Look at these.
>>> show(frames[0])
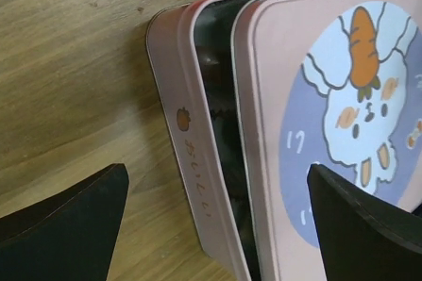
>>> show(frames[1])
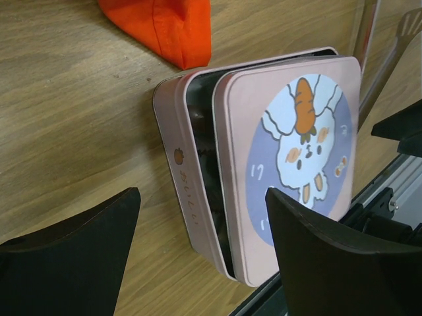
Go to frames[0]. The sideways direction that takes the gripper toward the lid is right.
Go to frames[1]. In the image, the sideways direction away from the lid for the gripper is left.
